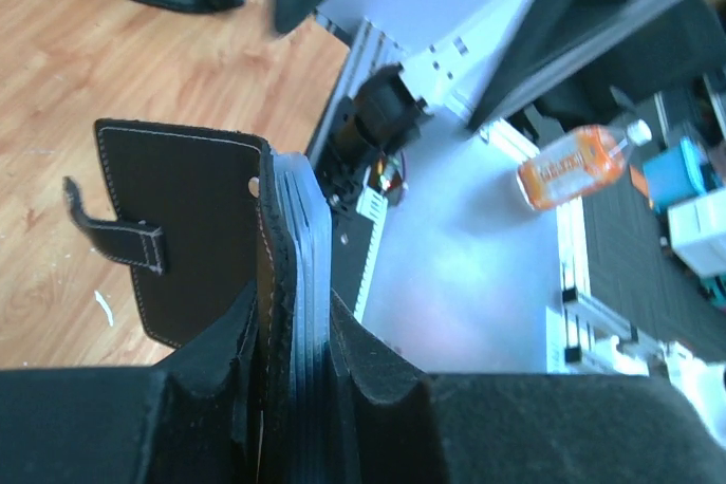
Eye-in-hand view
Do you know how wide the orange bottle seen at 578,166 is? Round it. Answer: roughly 10cm
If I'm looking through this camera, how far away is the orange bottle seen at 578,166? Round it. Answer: roughly 74cm
